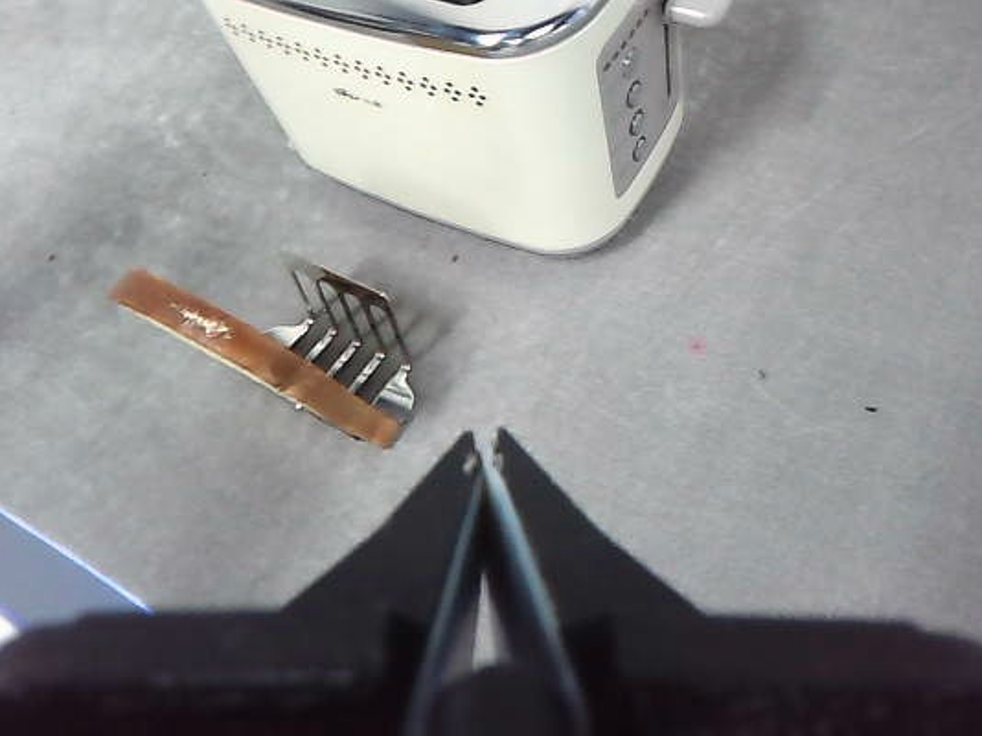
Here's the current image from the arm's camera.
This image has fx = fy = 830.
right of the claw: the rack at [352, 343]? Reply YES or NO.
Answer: NO
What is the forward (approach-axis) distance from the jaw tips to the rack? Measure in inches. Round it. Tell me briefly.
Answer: Approx. 14 inches.
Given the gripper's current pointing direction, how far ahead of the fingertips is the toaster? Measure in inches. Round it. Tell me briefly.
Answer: About 10 inches, forward only.
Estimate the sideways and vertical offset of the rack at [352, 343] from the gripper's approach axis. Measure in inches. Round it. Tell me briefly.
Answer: It's 3 inches to the left and 5 inches down.
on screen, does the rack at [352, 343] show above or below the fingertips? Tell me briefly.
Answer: The rack at [352, 343] appears above the fingertips in the photo.
